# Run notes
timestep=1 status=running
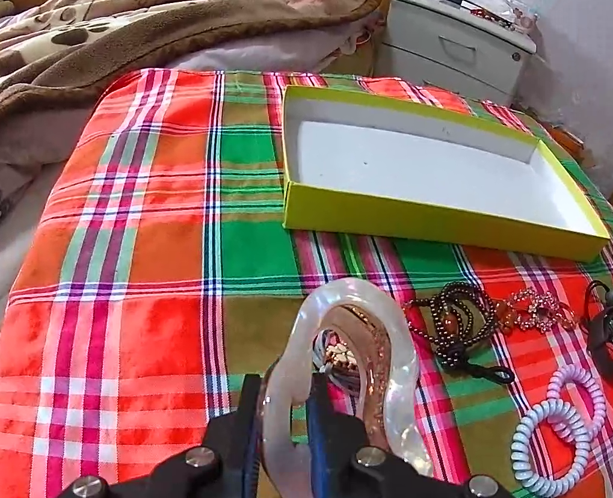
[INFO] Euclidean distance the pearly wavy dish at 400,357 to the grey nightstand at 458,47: 96.9 centimeters.
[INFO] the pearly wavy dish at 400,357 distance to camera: 10.9 centimeters.
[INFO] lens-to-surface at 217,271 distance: 19.8 centimeters.
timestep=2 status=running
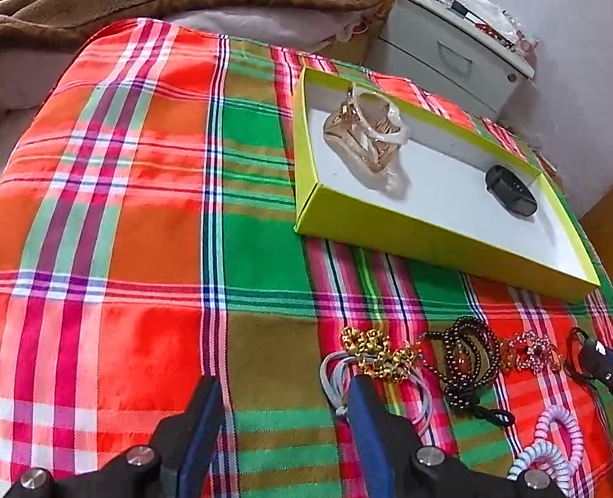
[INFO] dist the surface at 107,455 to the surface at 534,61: 152.4 centimeters.
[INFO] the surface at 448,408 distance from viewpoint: 16.6 centimeters.
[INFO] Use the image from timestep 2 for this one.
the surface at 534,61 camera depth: 104.5 centimeters.
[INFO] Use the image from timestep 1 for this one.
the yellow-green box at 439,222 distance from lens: 22.2 centimeters.
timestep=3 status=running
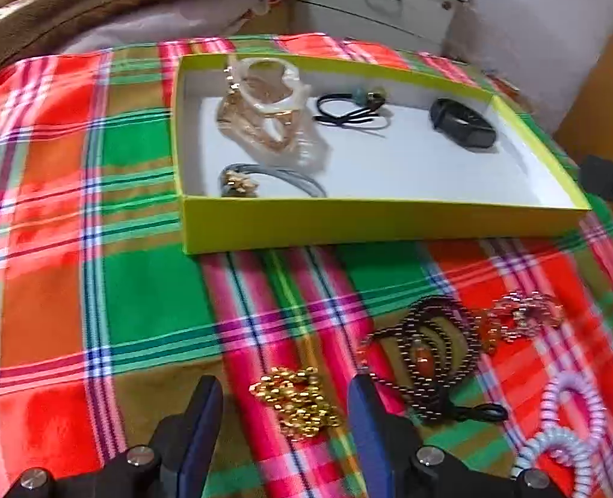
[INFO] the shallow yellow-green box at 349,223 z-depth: 16.5 centimeters.
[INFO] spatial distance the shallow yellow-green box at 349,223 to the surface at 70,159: 16.2 centimeters.
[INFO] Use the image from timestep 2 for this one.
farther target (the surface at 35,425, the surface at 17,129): The surface at 17,129.
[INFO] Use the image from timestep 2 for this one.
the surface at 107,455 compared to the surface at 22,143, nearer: The surface at 107,455.
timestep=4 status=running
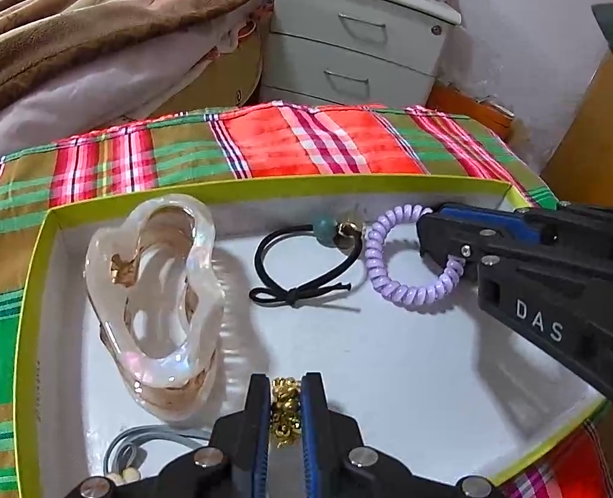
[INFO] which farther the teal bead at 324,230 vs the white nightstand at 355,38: The white nightstand.
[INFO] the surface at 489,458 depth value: 13.0 centimeters.
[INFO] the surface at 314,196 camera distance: 18.6 centimeters.
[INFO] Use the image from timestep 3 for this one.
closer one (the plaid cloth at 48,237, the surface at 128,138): The plaid cloth at 48,237.
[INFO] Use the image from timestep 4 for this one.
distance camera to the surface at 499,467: 12.5 centimeters.
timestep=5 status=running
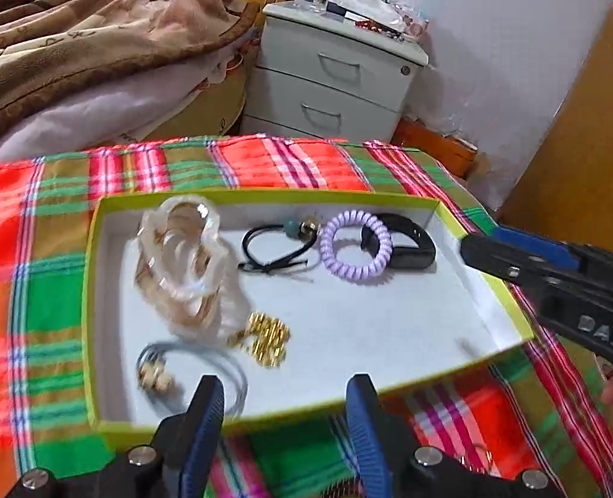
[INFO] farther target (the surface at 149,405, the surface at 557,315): The surface at 149,405.
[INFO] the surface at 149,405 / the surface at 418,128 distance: 112.9 centimeters.
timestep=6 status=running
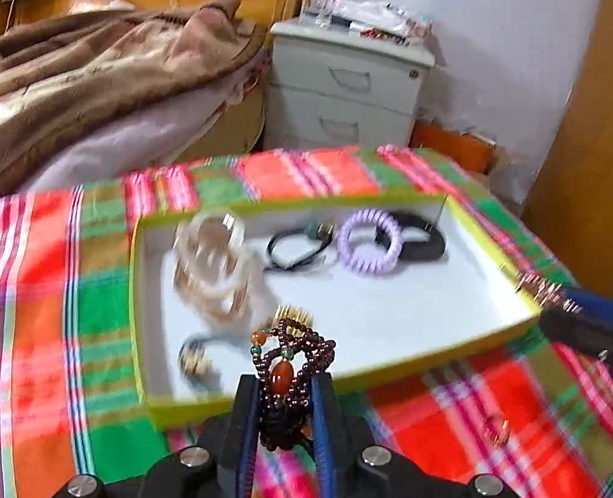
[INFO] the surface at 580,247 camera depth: 94.1 centimeters.
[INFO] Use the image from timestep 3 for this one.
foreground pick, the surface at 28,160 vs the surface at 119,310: The surface at 119,310.
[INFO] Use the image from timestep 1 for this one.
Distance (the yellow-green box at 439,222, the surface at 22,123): 44.7 centimeters.
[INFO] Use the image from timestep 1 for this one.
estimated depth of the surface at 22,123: 32.2 centimeters.
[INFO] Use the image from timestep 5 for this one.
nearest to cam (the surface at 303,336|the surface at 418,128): The surface at 303,336.
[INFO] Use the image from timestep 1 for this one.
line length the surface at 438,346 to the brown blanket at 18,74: 65.3 centimeters.
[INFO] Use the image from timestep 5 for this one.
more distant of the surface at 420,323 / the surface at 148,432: The surface at 420,323.
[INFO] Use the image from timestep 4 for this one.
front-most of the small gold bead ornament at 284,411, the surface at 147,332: The small gold bead ornament at 284,411.
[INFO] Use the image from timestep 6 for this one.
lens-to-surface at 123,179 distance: 33.2 centimeters.
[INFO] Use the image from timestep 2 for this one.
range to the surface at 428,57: 84.0 centimeters.
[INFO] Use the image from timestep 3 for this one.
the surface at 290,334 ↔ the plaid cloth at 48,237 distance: 12.4 centimeters.
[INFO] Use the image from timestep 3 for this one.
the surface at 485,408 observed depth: 13.9 centimeters.
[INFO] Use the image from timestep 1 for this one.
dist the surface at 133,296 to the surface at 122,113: 21.5 centimeters.
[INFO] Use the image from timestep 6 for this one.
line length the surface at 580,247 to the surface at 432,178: 88.6 centimeters.
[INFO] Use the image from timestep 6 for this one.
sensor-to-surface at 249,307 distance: 24.0 centimeters.
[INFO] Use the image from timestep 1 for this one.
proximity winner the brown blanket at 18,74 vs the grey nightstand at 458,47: The brown blanket.
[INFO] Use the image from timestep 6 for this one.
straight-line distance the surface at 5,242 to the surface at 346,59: 81.6 centimeters.
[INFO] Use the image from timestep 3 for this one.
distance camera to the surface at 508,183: 26.2 centimeters.
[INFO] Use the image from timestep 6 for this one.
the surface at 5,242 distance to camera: 24.6 centimeters.
